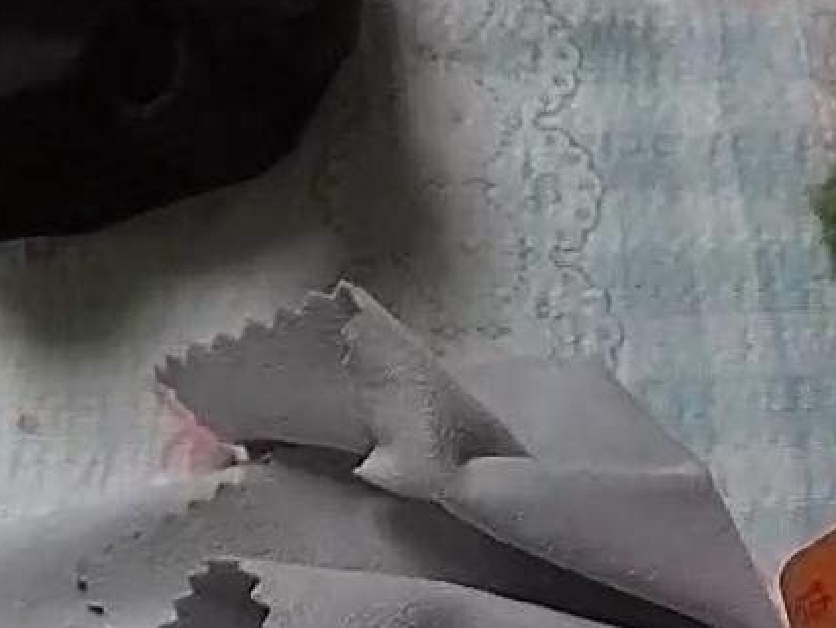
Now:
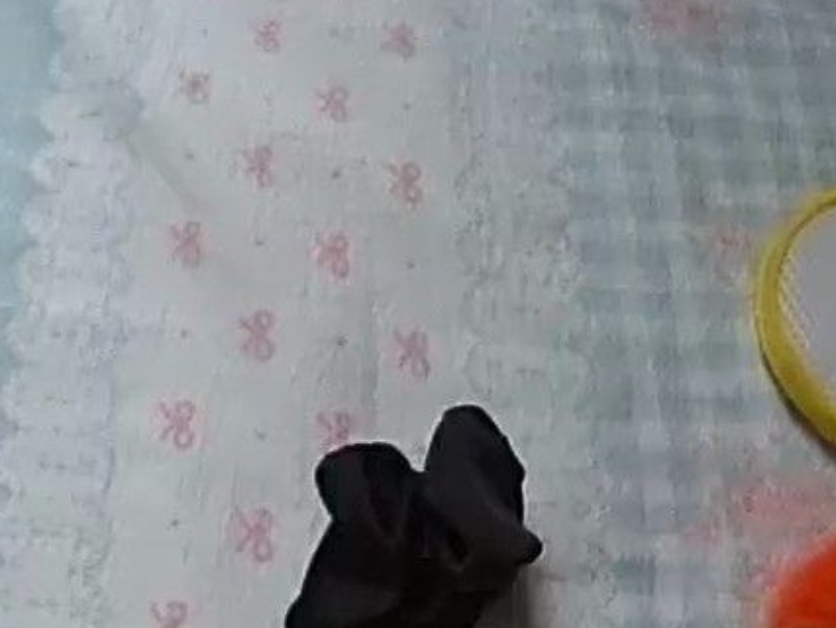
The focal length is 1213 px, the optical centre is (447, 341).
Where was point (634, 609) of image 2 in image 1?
[621, 113]
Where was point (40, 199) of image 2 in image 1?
out of view
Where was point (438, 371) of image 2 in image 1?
out of view
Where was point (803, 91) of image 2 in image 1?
out of view
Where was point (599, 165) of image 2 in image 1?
out of view
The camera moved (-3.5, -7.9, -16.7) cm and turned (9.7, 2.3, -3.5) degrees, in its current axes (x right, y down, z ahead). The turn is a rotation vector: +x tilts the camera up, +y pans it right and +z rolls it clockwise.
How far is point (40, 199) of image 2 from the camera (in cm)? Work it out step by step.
In image 1: out of view, so can't triangulate
Depth by eye ≈ 38.1 cm
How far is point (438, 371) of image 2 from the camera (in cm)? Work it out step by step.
In image 1: out of view, so can't triangulate
Depth by eye ≈ 36.6 cm
